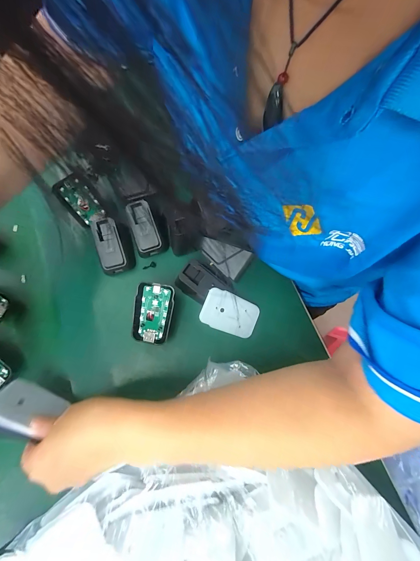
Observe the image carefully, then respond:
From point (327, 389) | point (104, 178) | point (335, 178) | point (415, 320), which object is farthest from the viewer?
point (104, 178)

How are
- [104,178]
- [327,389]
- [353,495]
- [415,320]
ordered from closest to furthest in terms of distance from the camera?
[415,320] < [327,389] < [353,495] < [104,178]

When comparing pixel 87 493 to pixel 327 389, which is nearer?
pixel 327 389

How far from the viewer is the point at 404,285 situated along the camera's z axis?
0.141m

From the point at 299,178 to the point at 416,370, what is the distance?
0.439 ft

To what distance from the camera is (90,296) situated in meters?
0.328

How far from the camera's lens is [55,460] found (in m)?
0.182

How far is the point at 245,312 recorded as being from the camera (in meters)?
0.291

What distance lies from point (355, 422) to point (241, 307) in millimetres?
156

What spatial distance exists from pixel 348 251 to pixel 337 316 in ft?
1.147

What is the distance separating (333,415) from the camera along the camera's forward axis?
0.163 metres

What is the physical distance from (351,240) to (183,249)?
0.660 feet

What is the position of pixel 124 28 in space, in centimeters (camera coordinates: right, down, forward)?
(-8.1, -24.0, 23.0)

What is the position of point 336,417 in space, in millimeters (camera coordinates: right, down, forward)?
(85, 92, 163)

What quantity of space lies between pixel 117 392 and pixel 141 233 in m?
0.197

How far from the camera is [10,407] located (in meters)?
0.235

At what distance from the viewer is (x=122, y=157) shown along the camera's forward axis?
36.0 cm

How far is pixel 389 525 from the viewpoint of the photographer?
7.78 inches

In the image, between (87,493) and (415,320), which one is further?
(87,493)

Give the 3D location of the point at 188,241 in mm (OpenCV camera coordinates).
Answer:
(-28, -52, 320)

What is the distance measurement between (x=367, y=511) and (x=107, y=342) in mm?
309

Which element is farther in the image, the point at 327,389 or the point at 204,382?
the point at 204,382

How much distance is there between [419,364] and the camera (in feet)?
0.428
